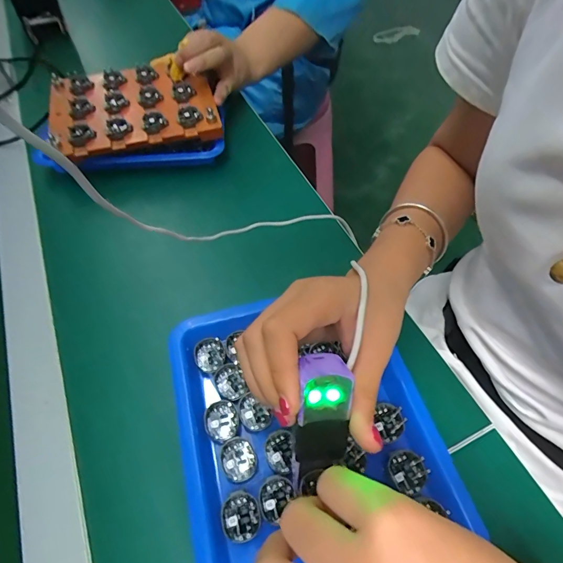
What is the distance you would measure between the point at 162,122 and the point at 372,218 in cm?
119.0

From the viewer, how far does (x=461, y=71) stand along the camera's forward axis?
0.270 meters

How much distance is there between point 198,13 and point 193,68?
0.564 metres

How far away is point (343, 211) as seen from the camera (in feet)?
4.842

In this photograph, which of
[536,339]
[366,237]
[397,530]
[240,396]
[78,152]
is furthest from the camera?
[366,237]

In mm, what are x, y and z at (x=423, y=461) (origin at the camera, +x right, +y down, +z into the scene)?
(95, 120, 254)

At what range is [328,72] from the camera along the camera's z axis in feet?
3.067

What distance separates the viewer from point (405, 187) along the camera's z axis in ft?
1.141

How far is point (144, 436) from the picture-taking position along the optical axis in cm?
31.0

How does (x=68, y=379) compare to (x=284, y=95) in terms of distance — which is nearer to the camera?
(x=68, y=379)

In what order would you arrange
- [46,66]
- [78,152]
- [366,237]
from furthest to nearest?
[366,237], [46,66], [78,152]

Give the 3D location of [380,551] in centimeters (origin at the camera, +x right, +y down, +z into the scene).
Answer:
(3.2, 8.7, 12.3)

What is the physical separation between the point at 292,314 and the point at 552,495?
0.912 feet

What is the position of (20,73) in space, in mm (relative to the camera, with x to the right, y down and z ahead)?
(-413, -329, 604)

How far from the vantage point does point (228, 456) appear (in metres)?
0.272

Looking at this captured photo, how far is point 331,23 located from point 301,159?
45.5 centimetres

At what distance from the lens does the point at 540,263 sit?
0.199 meters

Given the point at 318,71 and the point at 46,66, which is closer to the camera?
the point at 46,66

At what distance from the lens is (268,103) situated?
32.52 inches

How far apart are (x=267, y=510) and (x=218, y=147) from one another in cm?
36.7

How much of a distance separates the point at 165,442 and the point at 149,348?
0.094 meters

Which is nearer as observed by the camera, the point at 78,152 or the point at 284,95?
the point at 78,152

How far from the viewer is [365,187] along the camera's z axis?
59.20 inches
